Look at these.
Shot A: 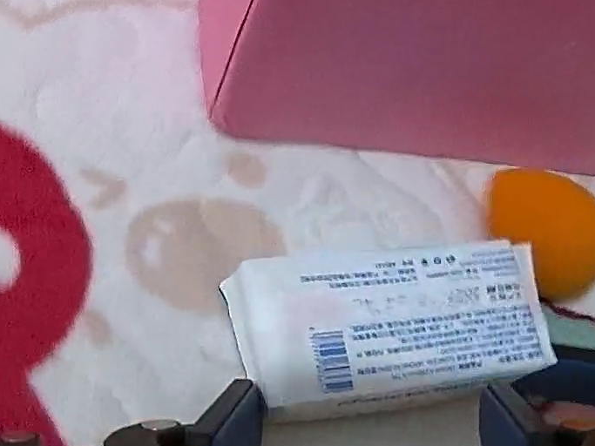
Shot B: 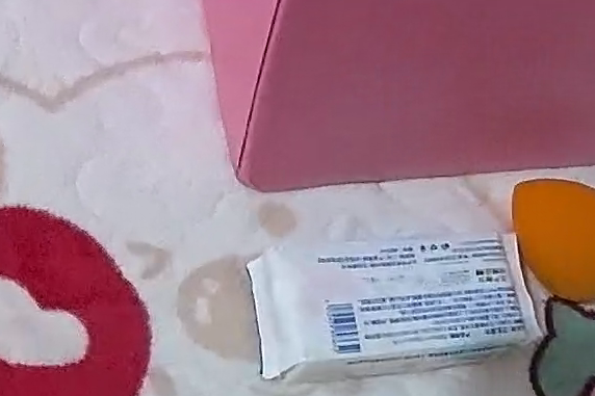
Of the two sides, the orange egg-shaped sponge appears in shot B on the right.
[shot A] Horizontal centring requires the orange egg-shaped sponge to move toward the left.
